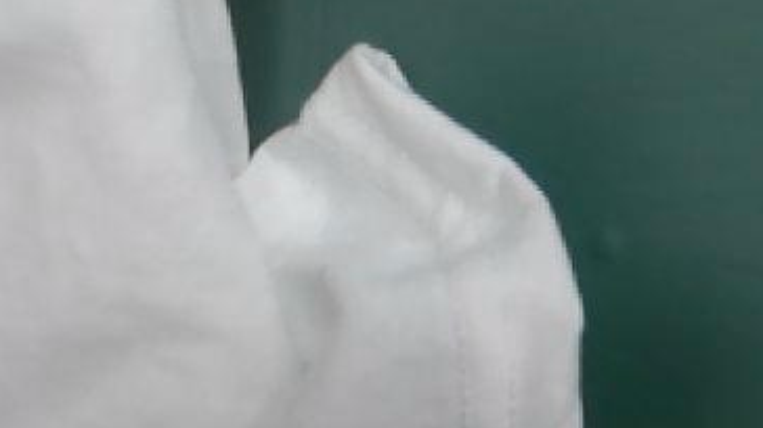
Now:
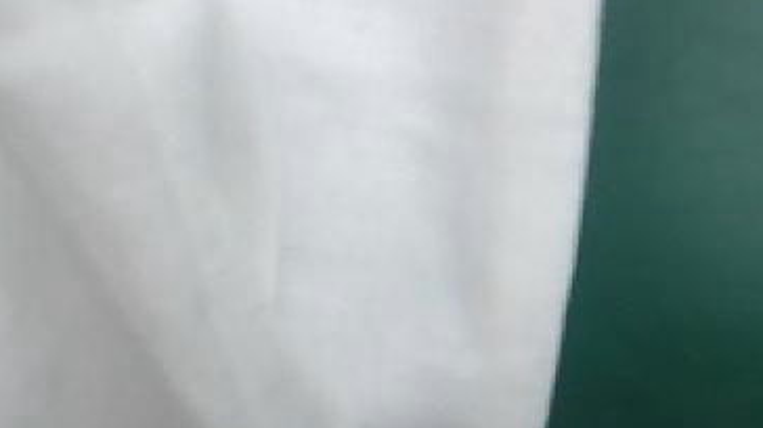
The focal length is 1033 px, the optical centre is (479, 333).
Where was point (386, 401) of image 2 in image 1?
out of view
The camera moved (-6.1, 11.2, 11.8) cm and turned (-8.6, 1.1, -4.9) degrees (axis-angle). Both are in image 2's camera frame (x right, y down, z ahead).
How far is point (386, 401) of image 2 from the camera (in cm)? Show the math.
In image 1: out of view, so can't triangulate
Estimated depth ≈ 10.4 cm
